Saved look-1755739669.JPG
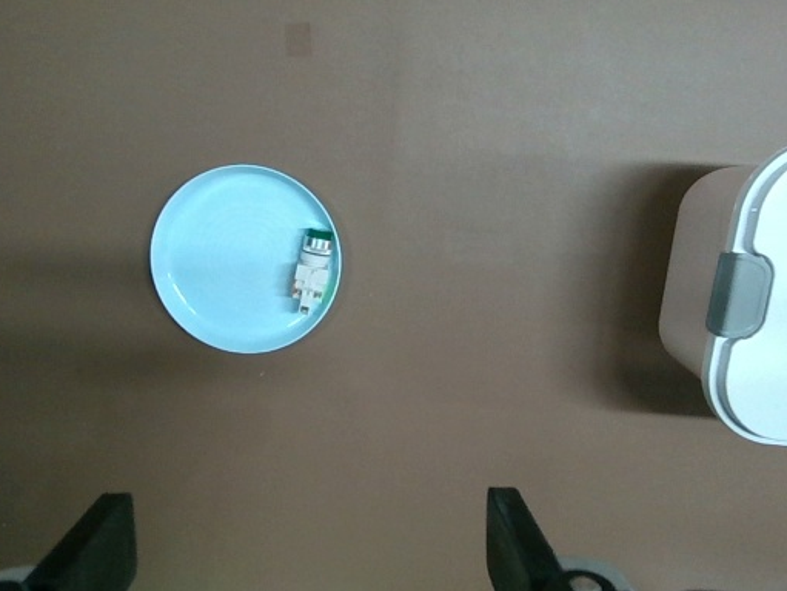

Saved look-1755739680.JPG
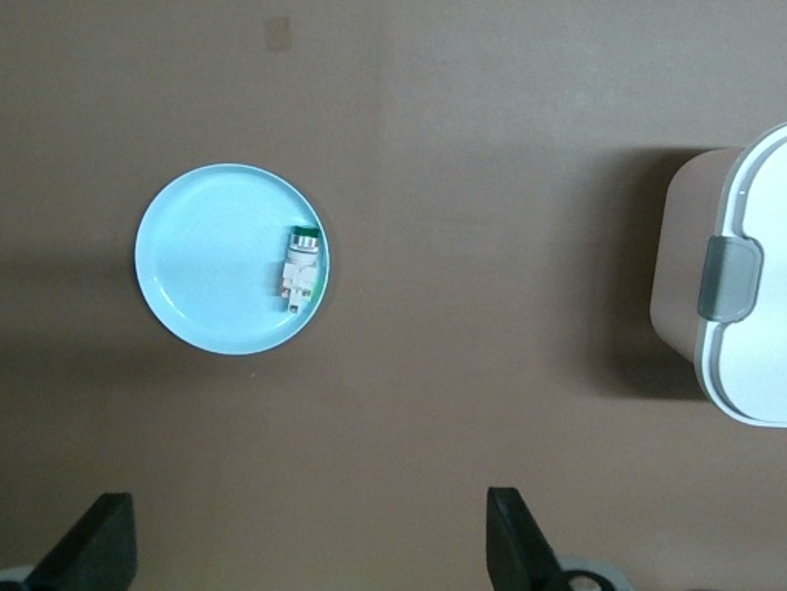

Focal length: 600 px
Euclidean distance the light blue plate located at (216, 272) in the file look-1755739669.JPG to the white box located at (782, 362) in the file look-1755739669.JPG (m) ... 0.49
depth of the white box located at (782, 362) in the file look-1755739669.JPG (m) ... 0.45
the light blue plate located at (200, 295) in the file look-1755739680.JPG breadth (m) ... 0.19
